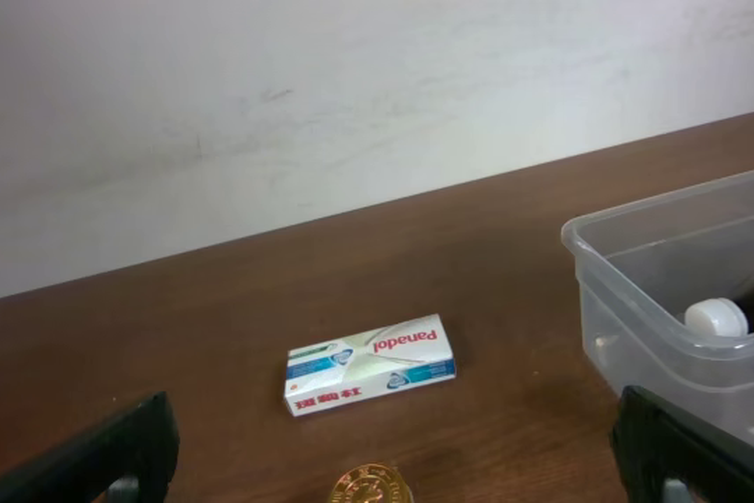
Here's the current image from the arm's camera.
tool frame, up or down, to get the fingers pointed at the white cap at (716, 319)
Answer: Move down.
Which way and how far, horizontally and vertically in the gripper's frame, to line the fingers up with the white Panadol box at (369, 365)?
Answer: Go 0.022 m left and 0.144 m down.
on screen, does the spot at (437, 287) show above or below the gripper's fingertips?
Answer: In the image, the spot at (437, 287) is above the gripper's fingertips.
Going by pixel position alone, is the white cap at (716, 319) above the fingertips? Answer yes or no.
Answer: Yes.
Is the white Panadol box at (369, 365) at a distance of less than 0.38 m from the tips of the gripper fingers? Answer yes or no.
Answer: Yes
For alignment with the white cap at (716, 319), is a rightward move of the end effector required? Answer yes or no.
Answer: Yes
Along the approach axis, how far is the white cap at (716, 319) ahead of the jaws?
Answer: About 0.169 m, forward only.
